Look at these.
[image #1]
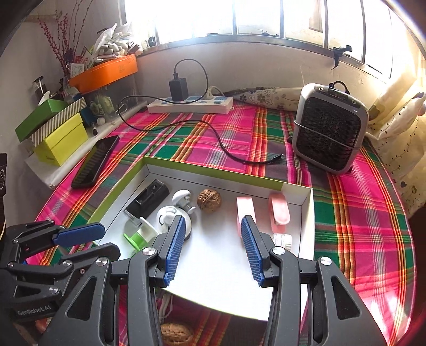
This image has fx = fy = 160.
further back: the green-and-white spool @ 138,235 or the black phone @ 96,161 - the black phone
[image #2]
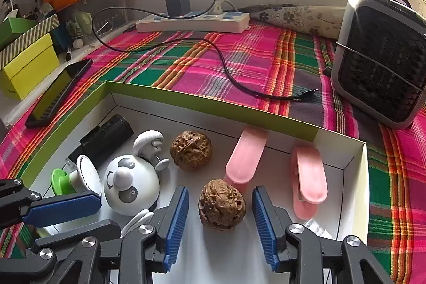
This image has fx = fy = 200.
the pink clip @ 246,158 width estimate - 2 centimeters
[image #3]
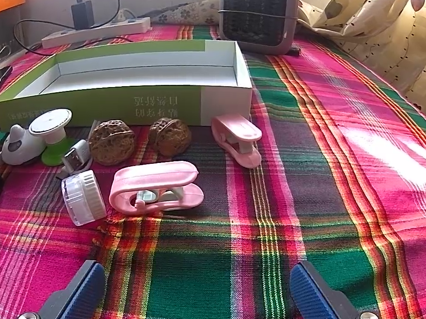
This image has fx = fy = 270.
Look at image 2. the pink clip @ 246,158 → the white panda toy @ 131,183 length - 8 centimeters
